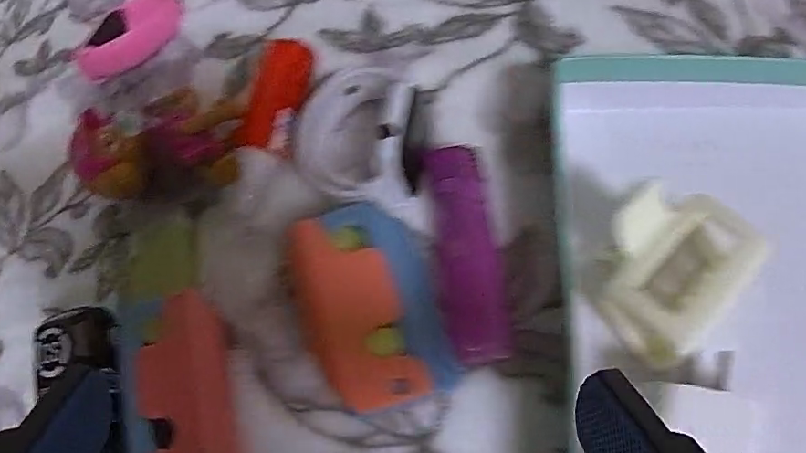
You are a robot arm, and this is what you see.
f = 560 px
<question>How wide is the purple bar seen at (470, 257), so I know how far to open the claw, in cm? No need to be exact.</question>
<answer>2</answer>
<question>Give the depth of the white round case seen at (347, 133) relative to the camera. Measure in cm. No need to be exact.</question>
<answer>23</answer>
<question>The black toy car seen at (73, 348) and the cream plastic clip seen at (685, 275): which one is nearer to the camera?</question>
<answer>cream plastic clip</answer>
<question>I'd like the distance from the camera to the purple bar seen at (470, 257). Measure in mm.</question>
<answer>184</answer>
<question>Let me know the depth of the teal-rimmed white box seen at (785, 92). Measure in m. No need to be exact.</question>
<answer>0.18</answer>
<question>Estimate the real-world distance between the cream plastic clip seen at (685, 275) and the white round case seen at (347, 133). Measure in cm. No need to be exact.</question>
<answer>14</answer>
